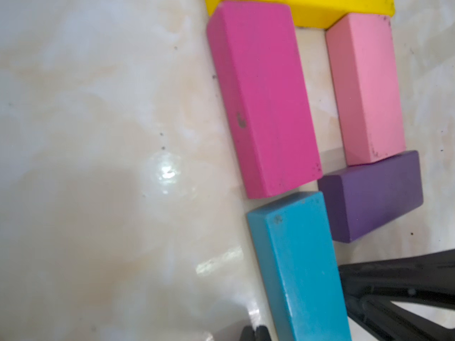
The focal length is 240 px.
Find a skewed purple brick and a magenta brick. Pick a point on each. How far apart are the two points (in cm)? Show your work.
Skewed purple brick: pixel (372, 196), depth ≈ 10.8 cm
Magenta brick: pixel (265, 101), depth ≈ 8.1 cm
Difference in the image plane ≈ 5.7 cm
Depth difference = 10.8 − 8.1 = 2.7 cm
Straight-line distance = √(difference in the image plane² + depth difference²) = √(5.7² + 2.7²) = 6.3 cm
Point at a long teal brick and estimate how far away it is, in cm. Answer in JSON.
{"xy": [303, 299], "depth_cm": 8.8}
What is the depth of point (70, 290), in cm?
6.9
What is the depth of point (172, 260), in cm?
8.2
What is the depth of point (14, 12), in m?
0.06
